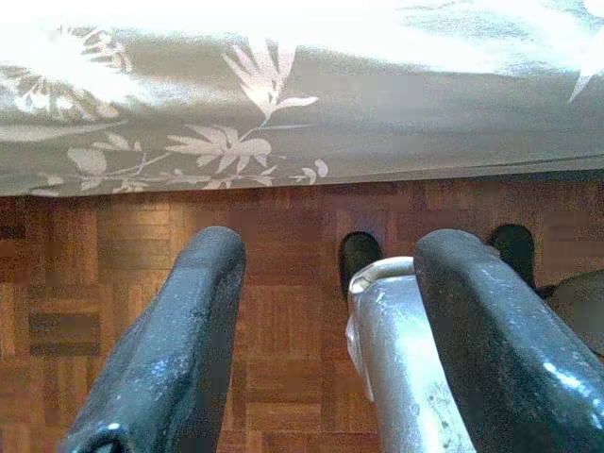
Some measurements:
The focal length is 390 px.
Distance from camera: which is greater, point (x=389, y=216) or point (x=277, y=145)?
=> Point (x=389, y=216) lies farther out.
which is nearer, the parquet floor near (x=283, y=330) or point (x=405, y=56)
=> Point (x=405, y=56) is closest.
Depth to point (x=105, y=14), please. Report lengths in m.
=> 0.215 metres from the camera.
